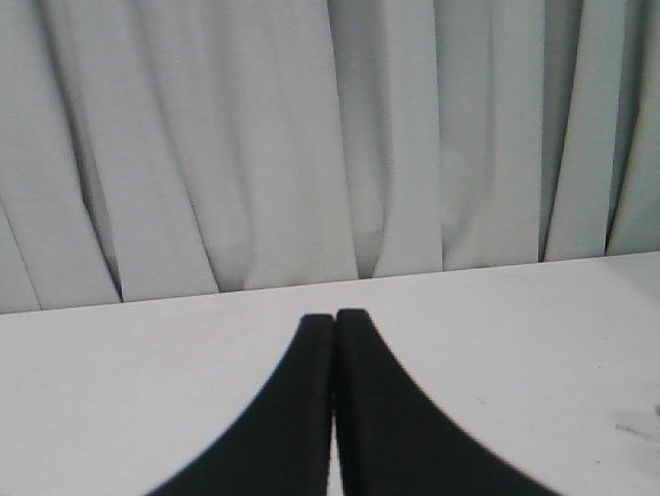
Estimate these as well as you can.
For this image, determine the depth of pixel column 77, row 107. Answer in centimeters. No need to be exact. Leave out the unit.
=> 59
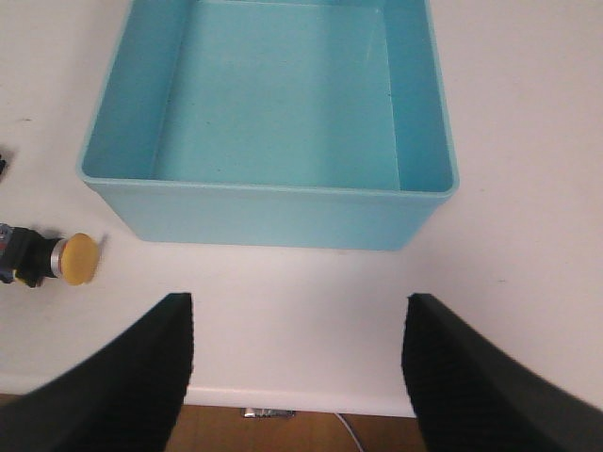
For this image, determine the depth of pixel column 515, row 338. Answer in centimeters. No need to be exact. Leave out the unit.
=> 35
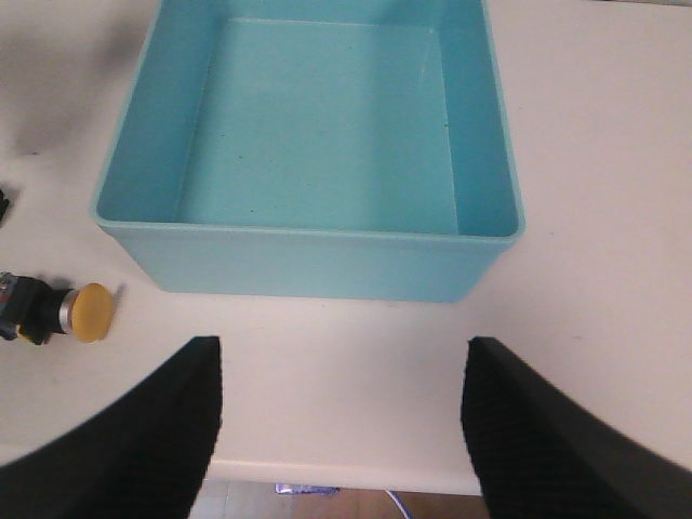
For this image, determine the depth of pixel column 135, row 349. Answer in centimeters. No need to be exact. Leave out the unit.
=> 36
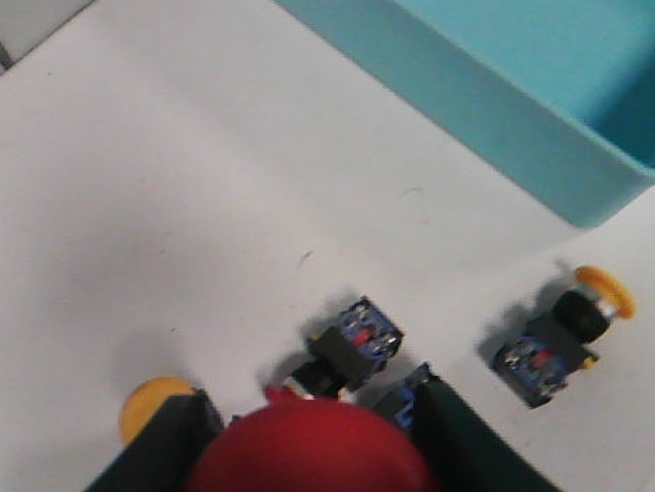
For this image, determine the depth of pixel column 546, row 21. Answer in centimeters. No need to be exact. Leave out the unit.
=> 44
